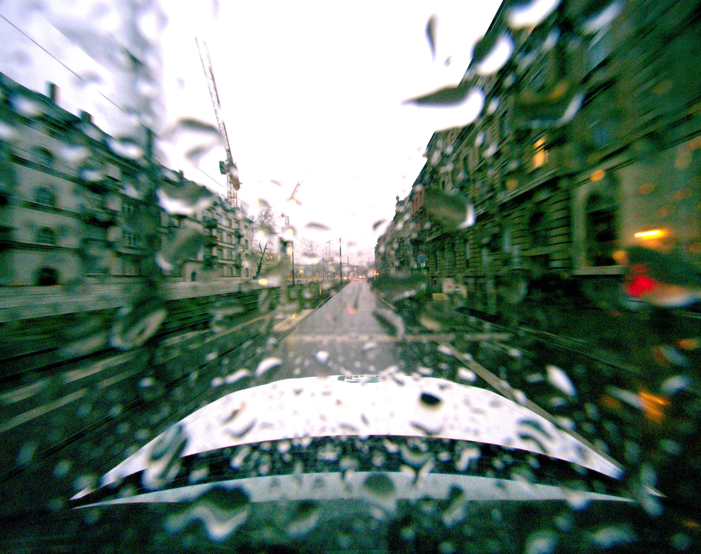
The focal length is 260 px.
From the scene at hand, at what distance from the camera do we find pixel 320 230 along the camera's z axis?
20.1m

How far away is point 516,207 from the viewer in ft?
55.5

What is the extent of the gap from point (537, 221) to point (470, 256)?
8.87m

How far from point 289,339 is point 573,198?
574 inches

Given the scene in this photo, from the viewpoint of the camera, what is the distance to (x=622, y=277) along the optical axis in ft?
34.3

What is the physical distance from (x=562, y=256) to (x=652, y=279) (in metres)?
5.00

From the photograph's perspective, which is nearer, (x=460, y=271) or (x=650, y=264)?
(x=650, y=264)

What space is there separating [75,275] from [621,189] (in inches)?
1487

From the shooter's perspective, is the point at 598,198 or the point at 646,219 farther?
the point at 598,198

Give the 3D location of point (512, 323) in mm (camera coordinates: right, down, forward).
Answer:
(5041, 1517, 8418)

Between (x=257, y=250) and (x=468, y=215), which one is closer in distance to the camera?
(x=468, y=215)

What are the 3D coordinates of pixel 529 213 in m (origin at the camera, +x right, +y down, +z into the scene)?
(10.56, -3.70, 15.90)

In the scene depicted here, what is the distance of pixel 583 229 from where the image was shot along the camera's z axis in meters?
12.2

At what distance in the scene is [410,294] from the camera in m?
20.2

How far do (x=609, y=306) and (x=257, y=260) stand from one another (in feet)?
224

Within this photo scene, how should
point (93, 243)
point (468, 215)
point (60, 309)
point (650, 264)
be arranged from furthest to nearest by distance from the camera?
point (93, 243), point (468, 215), point (60, 309), point (650, 264)

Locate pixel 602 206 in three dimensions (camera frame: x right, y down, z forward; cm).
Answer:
(1069, -295, 1133)

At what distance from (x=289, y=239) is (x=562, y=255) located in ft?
43.8

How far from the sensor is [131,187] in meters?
3.30

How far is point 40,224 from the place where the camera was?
20845 millimetres

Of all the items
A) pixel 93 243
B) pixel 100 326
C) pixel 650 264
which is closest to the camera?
pixel 650 264

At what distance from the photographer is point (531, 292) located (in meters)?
16.4

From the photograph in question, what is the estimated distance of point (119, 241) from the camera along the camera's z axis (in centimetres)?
2776
